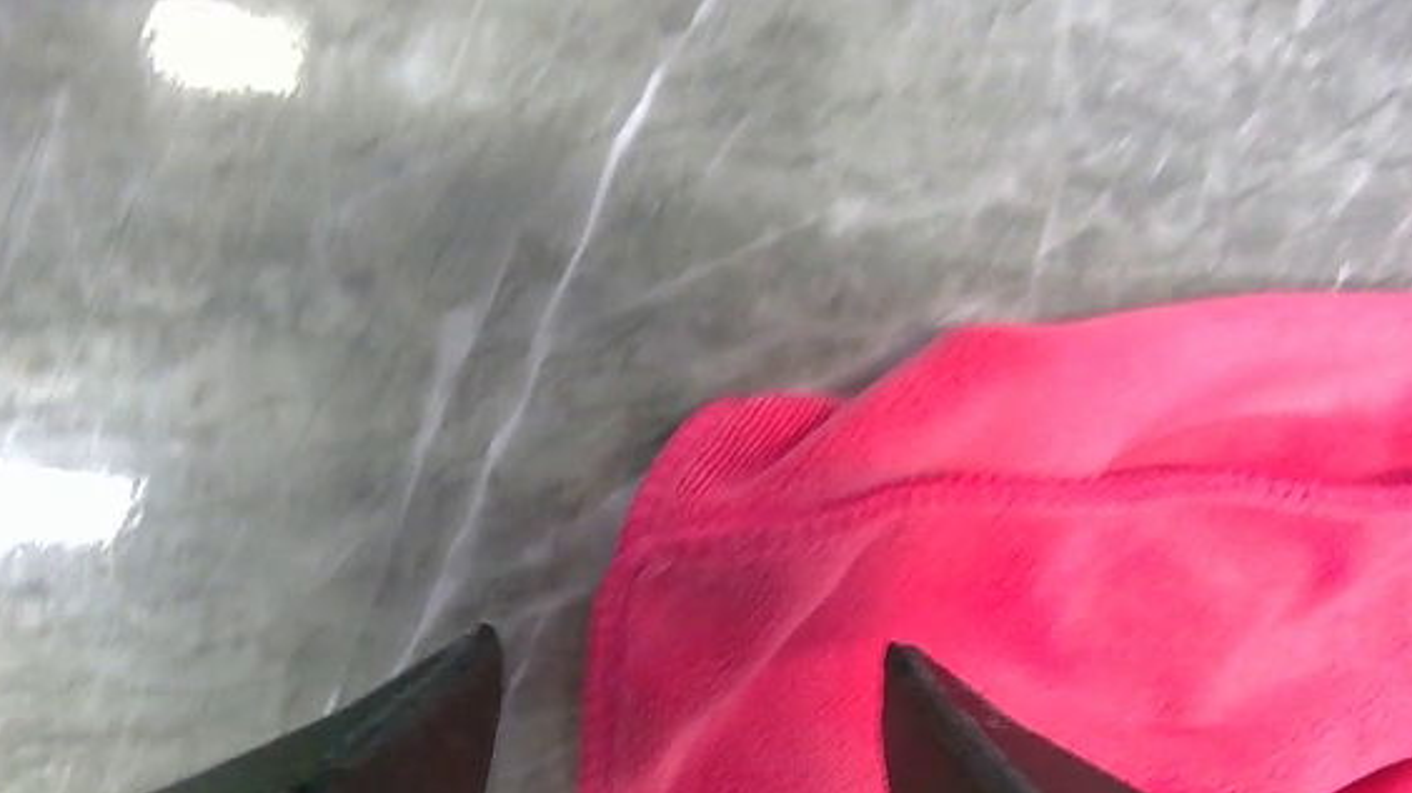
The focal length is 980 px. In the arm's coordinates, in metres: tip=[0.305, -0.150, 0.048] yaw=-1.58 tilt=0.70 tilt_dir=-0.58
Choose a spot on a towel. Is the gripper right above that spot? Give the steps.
Towel: pixel (1212, 536)
Where the gripper would land: (646, 616)
Offset right in the picture ≈ 0.120 m
Offset up in the picture ≈ 0.003 m
Picture right, in the arm's axes = (cos(yaw), sin(yaw)) = (cos(-1.58), sin(-1.58)) = (-0.009, -1.000)
Picture up, in the arm's axes = (-sin(yaw), cos(yaw)) = (1.000, -0.009)
Move = offset right × picture right + offset up × picture up = 0.120 × (-0.009, -1.000) + 0.003 × (1.000, -0.009) = (0.002, -0.120) m
Goal = tip + move = (0.305, -0.150) + (0.002, -0.120) = (0.307, -0.270) m
Distance to move = √(0.002² + (-0.120)²) = 0.120 m
Lined up (within 0.02 m)? 0.120 ≥ 0.02, so no
